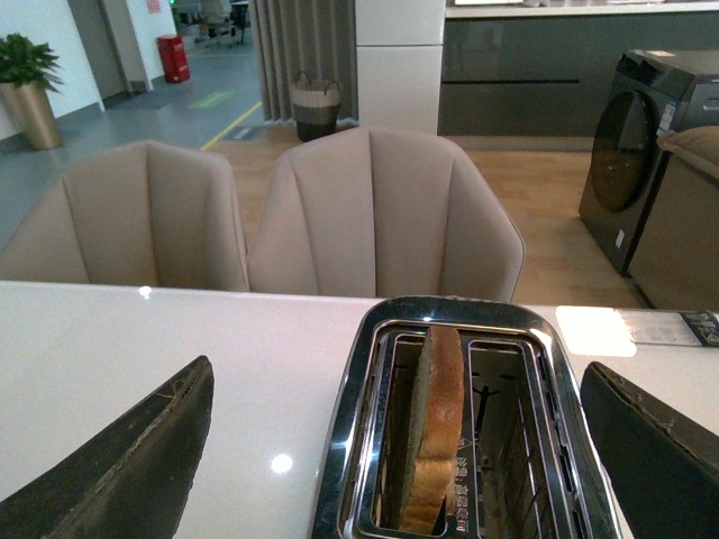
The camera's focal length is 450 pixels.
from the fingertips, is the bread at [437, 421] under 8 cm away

No

